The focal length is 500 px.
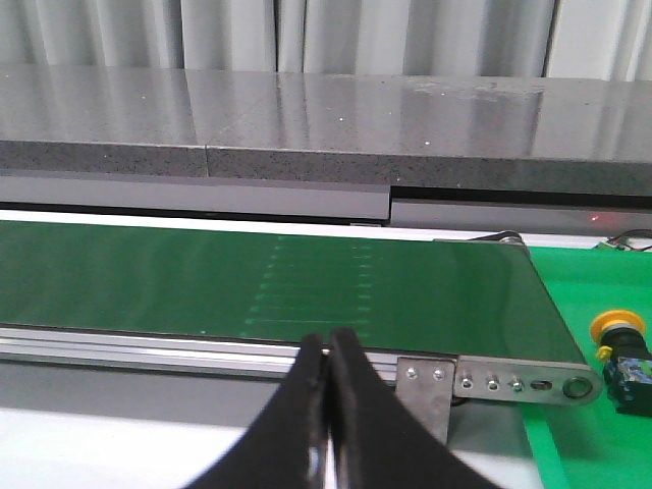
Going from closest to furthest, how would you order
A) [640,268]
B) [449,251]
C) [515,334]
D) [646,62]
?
[515,334] < [449,251] < [640,268] < [646,62]

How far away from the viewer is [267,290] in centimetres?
35.7

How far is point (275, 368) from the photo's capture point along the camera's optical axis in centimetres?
31.1

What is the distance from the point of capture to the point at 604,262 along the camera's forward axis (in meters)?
0.489

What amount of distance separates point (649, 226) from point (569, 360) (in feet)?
1.278

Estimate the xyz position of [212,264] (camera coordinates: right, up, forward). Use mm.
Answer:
(-86, -25, 391)

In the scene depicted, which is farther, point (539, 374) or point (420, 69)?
point (420, 69)

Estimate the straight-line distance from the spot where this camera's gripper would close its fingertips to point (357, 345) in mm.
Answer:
17

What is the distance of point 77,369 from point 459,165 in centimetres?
42.7

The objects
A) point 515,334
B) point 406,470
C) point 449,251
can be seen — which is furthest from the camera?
point 449,251

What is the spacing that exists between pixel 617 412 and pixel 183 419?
29.5 centimetres

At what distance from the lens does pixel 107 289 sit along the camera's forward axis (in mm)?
358

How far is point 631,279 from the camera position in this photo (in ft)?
1.605

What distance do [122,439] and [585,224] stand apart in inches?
21.15

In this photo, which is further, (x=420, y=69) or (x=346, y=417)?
(x=420, y=69)

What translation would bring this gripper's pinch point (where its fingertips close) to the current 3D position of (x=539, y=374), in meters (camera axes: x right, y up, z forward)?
(0.120, -0.049, 0.172)

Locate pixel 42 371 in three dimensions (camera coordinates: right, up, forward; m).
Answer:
(-0.212, -0.105, 0.382)

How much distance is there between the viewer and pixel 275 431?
0.075 m

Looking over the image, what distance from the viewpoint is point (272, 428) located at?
0.247ft

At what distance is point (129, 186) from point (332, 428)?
60.0cm

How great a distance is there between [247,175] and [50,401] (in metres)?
0.327

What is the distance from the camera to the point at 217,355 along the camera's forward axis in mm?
315

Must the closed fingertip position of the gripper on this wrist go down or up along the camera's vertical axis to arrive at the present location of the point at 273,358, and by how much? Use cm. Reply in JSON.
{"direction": "down", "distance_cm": 4.5}

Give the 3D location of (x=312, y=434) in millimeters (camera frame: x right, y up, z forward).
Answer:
(-2, -29, 74)

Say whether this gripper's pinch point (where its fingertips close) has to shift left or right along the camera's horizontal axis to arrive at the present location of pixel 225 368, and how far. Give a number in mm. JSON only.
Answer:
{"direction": "left", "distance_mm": 65}

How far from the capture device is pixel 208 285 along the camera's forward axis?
1.193ft
